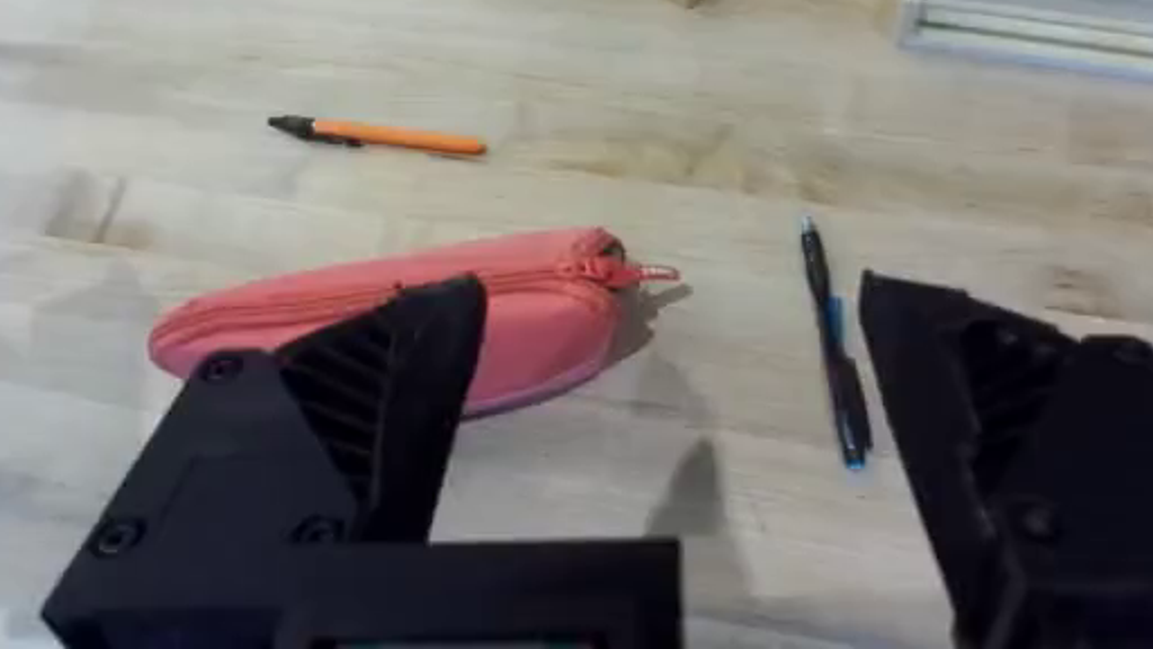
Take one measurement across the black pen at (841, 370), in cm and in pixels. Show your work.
Physical size ≈ 13.2 cm
Endpoints: (814, 224), (860, 468)
Size in the image = √((860 - 814)² + (468 - 224)²) = 248 px
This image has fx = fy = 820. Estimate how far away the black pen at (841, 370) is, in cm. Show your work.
Depth = focal length × physical size / size in the image = 820 × 13.2 / 248 = 43.6 cm
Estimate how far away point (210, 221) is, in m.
0.512
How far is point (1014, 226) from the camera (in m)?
0.457
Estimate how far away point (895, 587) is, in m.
0.391
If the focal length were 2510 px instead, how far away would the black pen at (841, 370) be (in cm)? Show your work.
Depth = focal length × physical size / size in the image = 2510 × 13.2 / 248 = 133.6 cm
